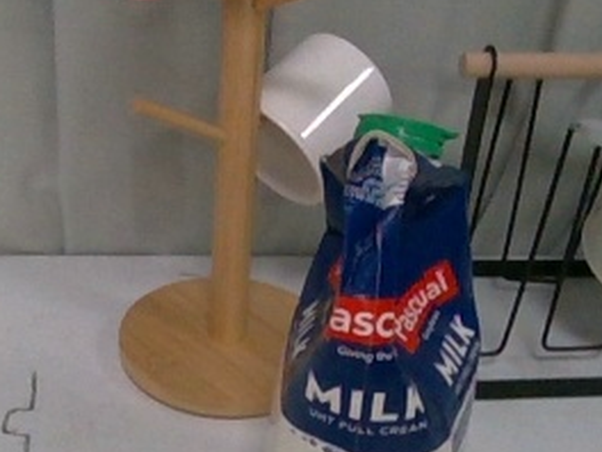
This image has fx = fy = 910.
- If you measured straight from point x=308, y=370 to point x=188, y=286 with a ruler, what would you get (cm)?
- Measured point to point, point x=308, y=370 and point x=188, y=286 are 26.3 cm apart.
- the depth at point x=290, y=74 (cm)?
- From the lens, point x=290, y=74 is about 48.3 cm away.
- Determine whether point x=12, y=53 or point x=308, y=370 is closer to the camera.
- Comparing point x=12, y=53 with point x=308, y=370, the nearer to the camera is point x=308, y=370.
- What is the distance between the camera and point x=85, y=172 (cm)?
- Point x=85, y=172 has a depth from the camera of 56.3 cm.
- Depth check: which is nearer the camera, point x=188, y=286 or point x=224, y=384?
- In the depth comparison of point x=188, y=286 and point x=224, y=384, the closer one is point x=224, y=384.
